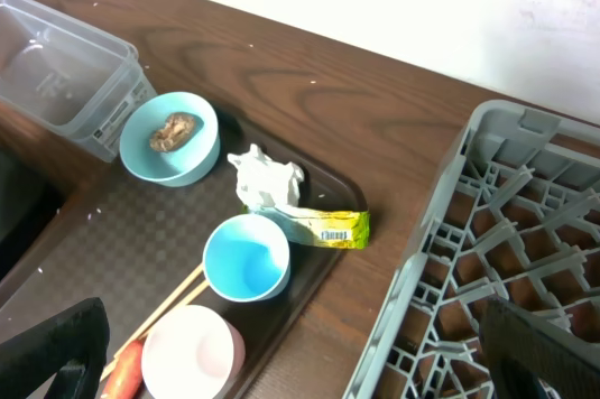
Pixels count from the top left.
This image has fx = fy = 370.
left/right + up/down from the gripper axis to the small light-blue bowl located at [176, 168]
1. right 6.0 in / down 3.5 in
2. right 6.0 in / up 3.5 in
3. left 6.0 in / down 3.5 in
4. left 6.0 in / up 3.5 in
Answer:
3
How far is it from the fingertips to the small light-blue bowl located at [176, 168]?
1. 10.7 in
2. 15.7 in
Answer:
2
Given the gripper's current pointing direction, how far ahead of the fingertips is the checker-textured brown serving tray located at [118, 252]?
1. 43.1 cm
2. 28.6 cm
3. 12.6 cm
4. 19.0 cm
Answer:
2
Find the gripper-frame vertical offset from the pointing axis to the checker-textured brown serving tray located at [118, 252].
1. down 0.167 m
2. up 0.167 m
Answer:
1
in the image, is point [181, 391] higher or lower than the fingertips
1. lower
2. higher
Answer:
1
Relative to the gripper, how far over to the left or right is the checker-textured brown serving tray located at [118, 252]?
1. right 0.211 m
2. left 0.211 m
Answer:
2
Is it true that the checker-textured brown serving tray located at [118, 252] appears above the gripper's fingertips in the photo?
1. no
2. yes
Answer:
2
